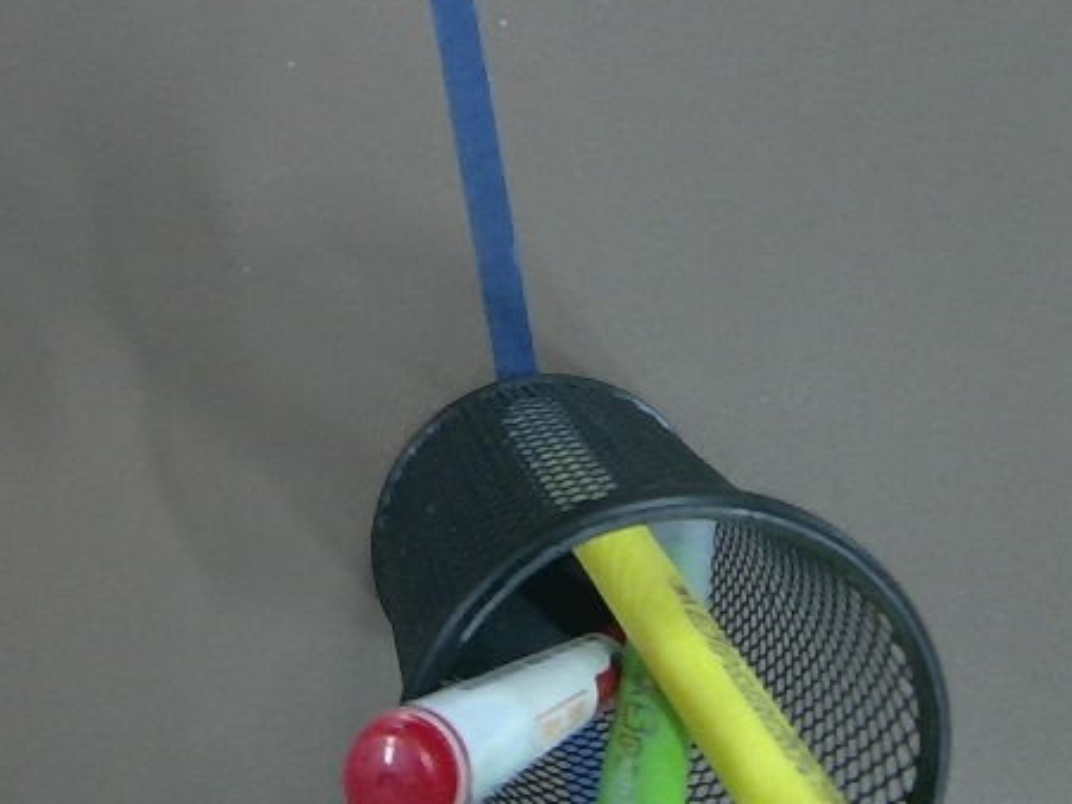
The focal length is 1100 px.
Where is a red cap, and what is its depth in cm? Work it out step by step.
Location: (407, 759)
Opposite edges: (345, 774), (467, 774)
Apparent size = 467 - 345 = 122 px
Actual size ≈ 1.6 cm
Distance = focal length * actual size / apparent size = 1100 * 1.6 / 122 = 14.4 cm
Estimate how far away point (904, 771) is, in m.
0.185
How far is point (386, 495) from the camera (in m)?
0.260
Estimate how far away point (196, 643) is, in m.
0.264
